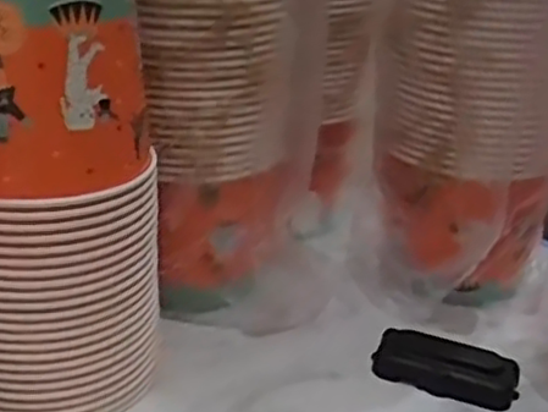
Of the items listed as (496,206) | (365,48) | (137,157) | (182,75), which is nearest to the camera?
(137,157)

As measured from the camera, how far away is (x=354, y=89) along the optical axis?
78.3 centimetres

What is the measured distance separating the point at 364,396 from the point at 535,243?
0.244m

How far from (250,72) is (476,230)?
224 mm

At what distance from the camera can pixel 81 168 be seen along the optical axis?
50.1cm

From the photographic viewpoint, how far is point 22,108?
1.558 ft

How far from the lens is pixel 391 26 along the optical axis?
70.0cm

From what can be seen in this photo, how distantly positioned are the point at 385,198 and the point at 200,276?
182 mm

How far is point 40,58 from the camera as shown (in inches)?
18.46

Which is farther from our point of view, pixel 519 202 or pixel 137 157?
pixel 519 202

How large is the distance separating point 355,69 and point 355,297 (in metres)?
0.214

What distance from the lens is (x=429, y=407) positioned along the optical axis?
616 mm

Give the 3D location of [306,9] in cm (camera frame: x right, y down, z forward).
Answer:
(2.7, -16.1, 66.6)

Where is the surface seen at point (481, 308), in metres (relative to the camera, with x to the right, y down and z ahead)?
(0.185, 0.091, 0.735)

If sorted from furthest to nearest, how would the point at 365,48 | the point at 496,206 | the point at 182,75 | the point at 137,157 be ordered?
the point at 365,48 → the point at 496,206 → the point at 182,75 → the point at 137,157

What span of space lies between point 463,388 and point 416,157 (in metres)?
0.195

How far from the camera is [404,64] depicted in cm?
68.3

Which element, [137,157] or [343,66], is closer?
[137,157]

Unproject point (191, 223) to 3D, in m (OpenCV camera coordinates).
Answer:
(-0.068, 0.014, 0.661)

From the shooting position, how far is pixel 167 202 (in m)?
0.651

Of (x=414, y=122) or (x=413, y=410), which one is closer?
(x=413, y=410)

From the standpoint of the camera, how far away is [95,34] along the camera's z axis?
481 mm
